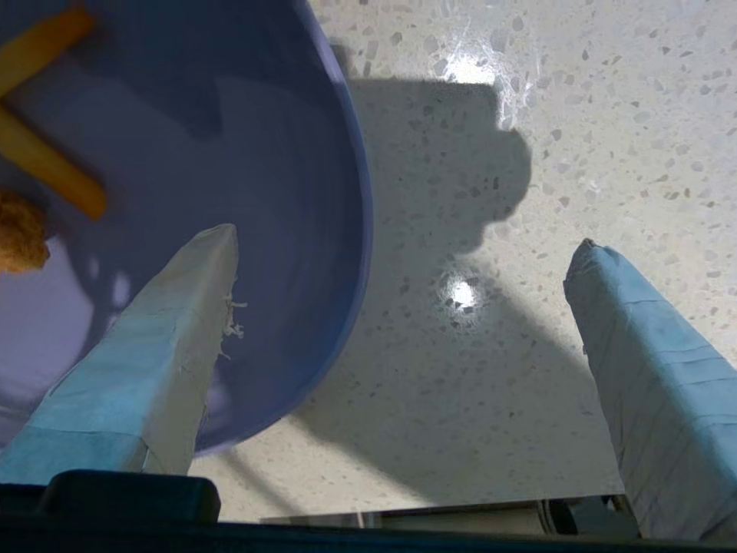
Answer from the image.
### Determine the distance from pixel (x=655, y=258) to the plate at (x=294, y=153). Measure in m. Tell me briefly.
0.125 meters or so.

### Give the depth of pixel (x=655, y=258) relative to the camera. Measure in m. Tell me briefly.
Estimated at 0.170 meters.

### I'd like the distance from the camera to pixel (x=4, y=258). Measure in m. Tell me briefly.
Depth: 0.139 meters.

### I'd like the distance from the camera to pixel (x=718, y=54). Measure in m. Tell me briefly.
0.138 meters or so.

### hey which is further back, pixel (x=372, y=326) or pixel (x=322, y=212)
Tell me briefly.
Pixel (x=372, y=326), by depth.

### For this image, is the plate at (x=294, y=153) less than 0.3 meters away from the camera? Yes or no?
yes

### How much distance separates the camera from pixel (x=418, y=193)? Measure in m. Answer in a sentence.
The depth is 0.157 meters.

